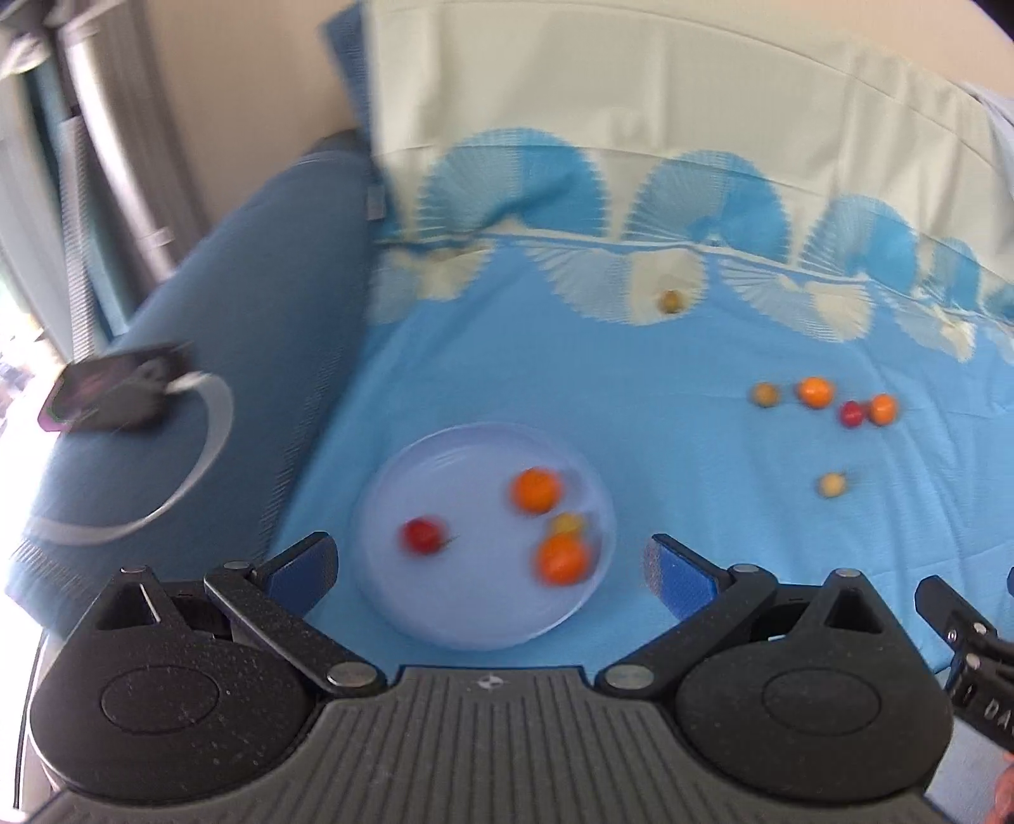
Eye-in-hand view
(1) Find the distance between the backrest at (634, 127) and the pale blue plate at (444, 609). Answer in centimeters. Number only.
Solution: 59
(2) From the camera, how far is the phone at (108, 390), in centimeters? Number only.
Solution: 25
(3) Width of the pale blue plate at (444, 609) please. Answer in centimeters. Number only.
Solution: 19
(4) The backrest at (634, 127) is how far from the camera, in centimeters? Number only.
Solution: 51
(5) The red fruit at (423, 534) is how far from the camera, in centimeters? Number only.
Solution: 34
